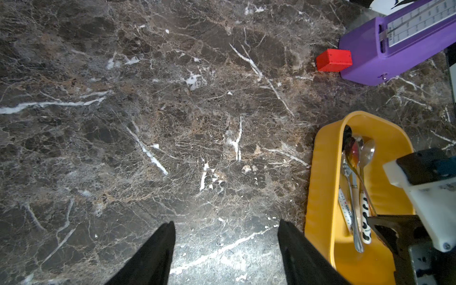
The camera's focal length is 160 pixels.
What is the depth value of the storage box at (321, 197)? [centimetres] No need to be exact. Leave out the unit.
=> 25
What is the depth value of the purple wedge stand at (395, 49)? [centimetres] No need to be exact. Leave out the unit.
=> 27
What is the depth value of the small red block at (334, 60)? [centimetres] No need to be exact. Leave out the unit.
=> 31
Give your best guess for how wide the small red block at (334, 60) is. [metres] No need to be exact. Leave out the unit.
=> 0.04
